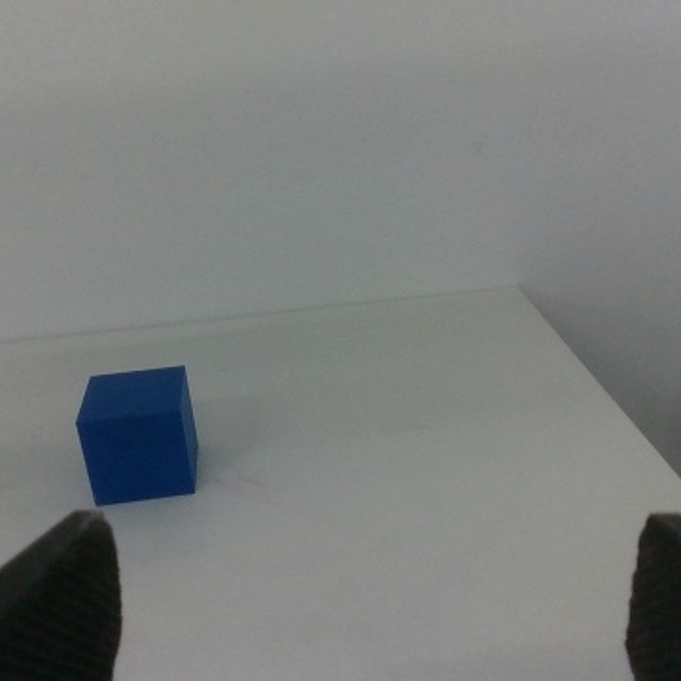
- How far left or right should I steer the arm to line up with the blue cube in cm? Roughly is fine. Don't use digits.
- Left: ten centimetres
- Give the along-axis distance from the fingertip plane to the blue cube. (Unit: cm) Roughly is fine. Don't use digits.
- Twenty-nine centimetres
